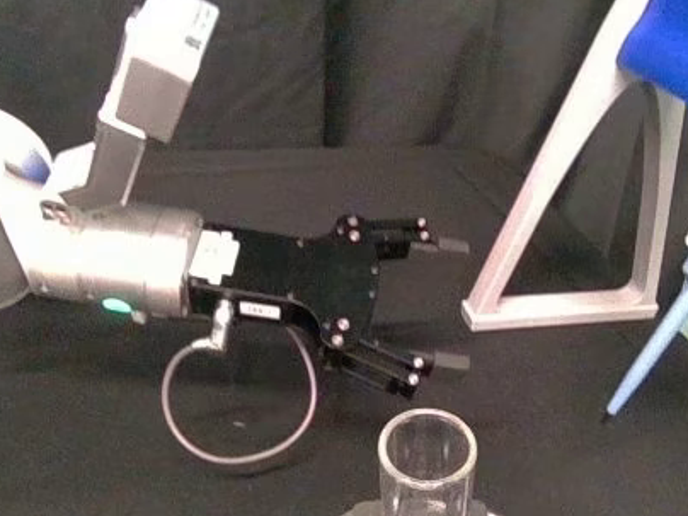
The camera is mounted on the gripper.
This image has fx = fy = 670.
[request] Compute the depth difference, the surface at 292,465 minus the surface at 402,384. No need to be exact.
[reply] Approximately 5 centimetres
[request] At what distance from the camera does the surface at 303,242 appear? No need to be exact.
[reply] Approximately 37 centimetres
[request] Could you check if the surface at 264,183 is closer to the camera than 200 centimetres?
[reply] Yes
[request] Which is nearer to the camera, would you say: the surface at 475,120 or the surface at 656,118?
[reply] The surface at 656,118
[request] the depth at the surface at 629,280? No need to be exact.
[reply] Approximately 59 centimetres
